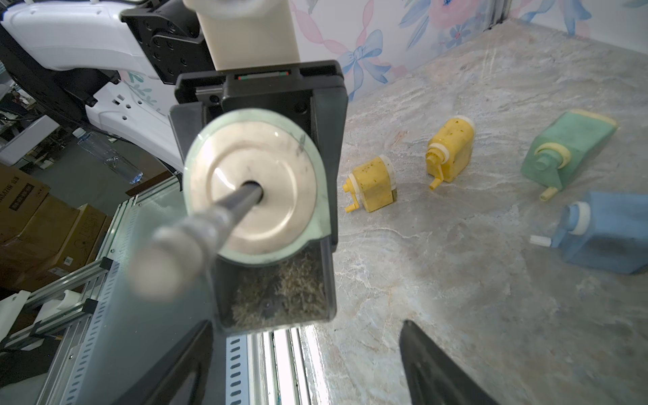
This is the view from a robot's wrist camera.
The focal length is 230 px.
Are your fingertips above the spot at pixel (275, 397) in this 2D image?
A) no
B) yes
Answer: B) yes
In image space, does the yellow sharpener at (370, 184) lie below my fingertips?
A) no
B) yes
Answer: A) no
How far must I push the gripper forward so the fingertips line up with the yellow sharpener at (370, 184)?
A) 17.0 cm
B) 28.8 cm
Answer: B) 28.8 cm
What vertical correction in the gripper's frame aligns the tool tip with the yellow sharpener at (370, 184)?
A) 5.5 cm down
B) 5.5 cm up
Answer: A) 5.5 cm down
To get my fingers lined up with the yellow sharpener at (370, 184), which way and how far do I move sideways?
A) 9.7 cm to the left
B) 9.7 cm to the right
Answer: B) 9.7 cm to the right
